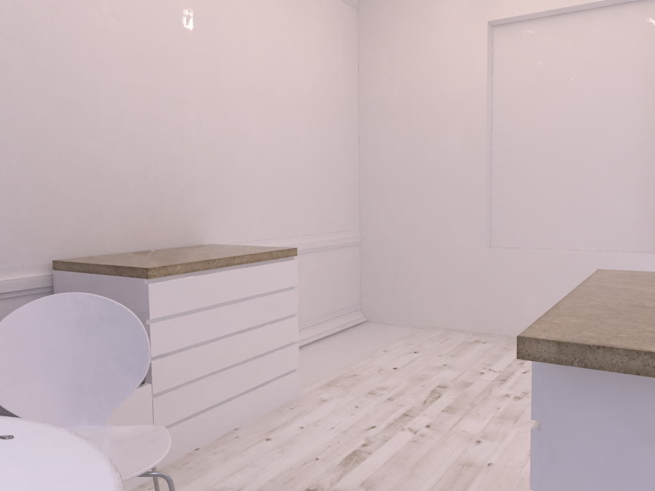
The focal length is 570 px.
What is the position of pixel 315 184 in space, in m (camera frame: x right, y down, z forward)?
(-0.10, -0.49, 4.53)

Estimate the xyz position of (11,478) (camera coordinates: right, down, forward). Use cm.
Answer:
(-55, 41, 99)

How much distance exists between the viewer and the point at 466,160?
460 centimetres

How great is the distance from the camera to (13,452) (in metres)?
1.09

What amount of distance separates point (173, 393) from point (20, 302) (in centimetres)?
83

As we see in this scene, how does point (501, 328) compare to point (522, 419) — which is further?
point (501, 328)

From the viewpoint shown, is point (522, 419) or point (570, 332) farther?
point (522, 419)

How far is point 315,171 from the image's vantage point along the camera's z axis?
4526 mm

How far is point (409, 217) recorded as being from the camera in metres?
4.90

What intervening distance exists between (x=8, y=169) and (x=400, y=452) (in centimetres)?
212

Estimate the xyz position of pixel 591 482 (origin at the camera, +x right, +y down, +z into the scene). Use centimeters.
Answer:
(54, 48, 116)

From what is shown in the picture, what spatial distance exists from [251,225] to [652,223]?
2853mm

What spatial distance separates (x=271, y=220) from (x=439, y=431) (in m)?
1.98

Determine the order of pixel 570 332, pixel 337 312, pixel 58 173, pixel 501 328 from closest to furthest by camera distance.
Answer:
1. pixel 570 332
2. pixel 58 173
3. pixel 501 328
4. pixel 337 312

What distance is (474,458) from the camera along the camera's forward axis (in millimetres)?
2413

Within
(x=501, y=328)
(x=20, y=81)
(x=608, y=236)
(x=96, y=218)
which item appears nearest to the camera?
(x=20, y=81)

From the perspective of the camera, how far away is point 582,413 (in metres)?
1.16

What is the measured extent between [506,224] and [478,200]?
0.31m

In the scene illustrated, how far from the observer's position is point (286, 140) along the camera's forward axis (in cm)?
420

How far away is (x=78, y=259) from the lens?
8.64 ft

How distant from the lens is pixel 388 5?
4.86m

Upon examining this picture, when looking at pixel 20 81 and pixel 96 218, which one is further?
pixel 96 218

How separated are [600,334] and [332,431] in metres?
1.85
